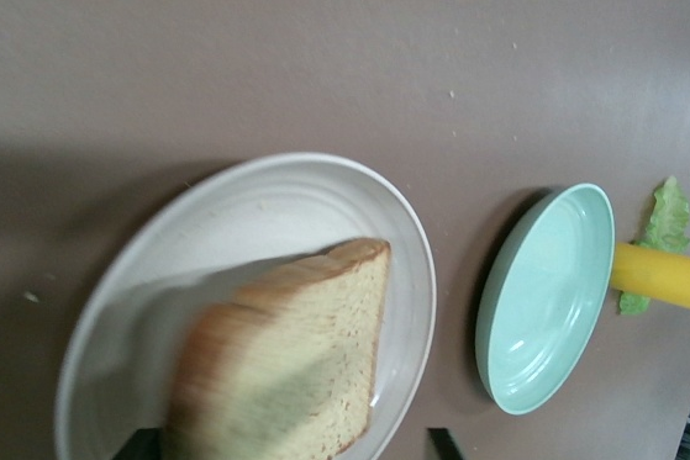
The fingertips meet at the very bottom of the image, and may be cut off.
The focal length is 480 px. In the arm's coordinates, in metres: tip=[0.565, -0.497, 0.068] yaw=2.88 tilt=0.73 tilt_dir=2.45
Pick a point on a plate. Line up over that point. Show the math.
Plate: at (235, 206)
Where the gripper would land: (267, 415)
Gap right in the picture ≈ 0.023 m (as if seen from straight overhead; perspective puts the point's pixel left of the landing spot)
Gap up in the picture ≈ 0.065 m
Picture right, in the arm's axes = (cos(yaw), sin(yaw)) = (cos(2.88), sin(2.88)) = (-0.966, 0.259)
Picture up, in the arm's axes = (-sin(yaw), cos(yaw)) = (-0.259, -0.966)
Move = gap right × picture right + gap up × picture up = 0.023 × (-0.966, 0.259) + 0.065 × (-0.259, -0.966) = (-0.039, -0.057) m
New position = tip + move = (0.565, -0.497) + (-0.039, -0.057) = (0.526, -0.554) m
Length of the move = √((-0.039)² + (-0.057)²) = 0.069 m
Lined up already (within 0.02 m)? 0.069 ≥ 0.02, so no
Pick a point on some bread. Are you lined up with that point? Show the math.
Bread: at (296, 354)
Where the gripper would land: (267, 415)
Gap right in the picture ≈ 0.021 m
Gap up in the picture ≈ 0.014 m
Picture right, in the arm's axes = (cos(yaw), sin(yaw)) = (cos(2.88), sin(2.88)) = (-0.966, 0.259)
Picture up, in the arm's axes = (-sin(yaw), cos(yaw)) = (-0.259, -0.966)
Move = gap right × picture right + gap up × picture up = 0.021 × (-0.966, 0.259) + 0.014 × (-0.259, -0.966) = (-0.024, -0.008) m
New position = tip + move = (0.565, -0.497) + (-0.024, -0.008) = (0.541, -0.505) m
Length of the move = √((-0.024)² + (-0.008)²) = 0.025 m
Lined up (within 0.02 m)? 0.025 ≥ 0.02, so no
